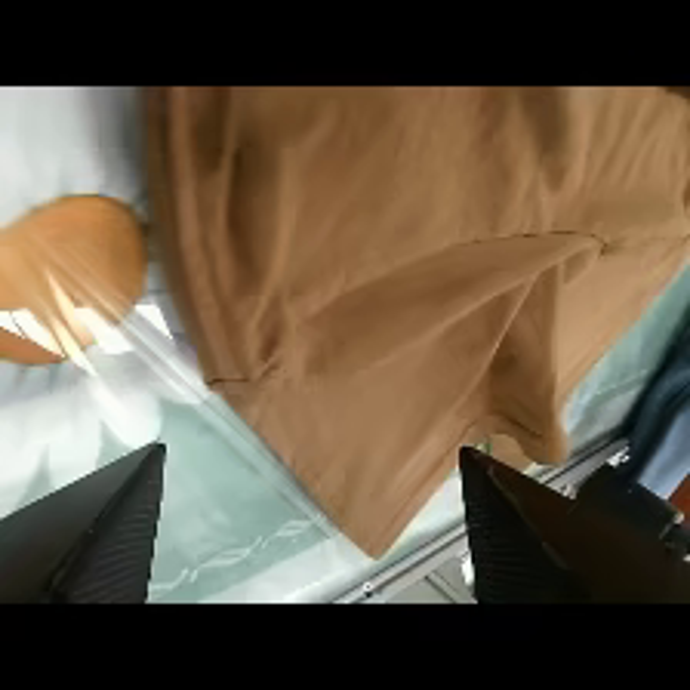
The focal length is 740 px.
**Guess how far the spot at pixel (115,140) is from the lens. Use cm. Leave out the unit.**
14.6

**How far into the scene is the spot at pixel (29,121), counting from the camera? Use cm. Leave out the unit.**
13.1

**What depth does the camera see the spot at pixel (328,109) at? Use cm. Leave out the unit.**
18.4

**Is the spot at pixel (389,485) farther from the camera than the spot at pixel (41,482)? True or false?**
true

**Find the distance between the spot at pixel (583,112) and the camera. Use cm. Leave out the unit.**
27.9

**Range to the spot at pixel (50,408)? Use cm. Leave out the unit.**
17.0

